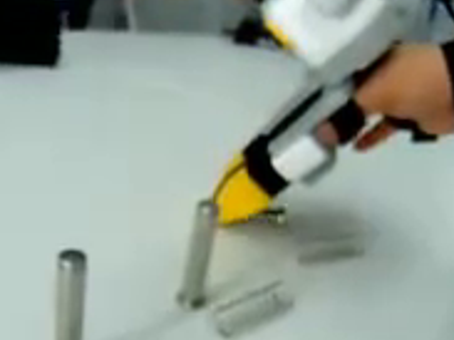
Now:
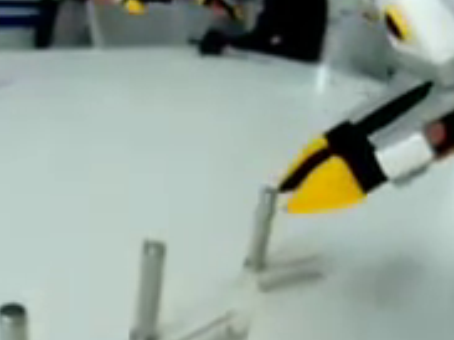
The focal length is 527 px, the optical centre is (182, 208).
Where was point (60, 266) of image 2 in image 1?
[105, 231]
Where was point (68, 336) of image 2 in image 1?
[117, 294]
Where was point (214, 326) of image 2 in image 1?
[260, 293]
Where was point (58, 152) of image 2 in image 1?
[99, 126]
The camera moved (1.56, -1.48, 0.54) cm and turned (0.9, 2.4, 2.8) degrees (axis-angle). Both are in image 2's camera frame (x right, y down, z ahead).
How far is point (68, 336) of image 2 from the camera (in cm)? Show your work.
In image 1: (117, 294)
Lens distortion: too large to triangulate
Estimated depth ≈ 27.2 cm
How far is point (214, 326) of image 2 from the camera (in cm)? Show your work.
In image 1: (260, 293)
Lens distortion: small
With the camera's turn undone = (260, 293) rotated by (-0.9, -2.4, -2.8) degrees = (242, 298)
Parallax in x = 242 − 214 = 28 px
Pixels from centre = 242 − 182 = 60 px
Depth = (focal length × move right − pixels from centre × move ahead) ÷ parallax = (527 × 1.56 − 60 × 0.54) ÷ 28 = (822.12 − 32.4) ÷ 28 = 789.72 ÷ 28 = 28.2 cm
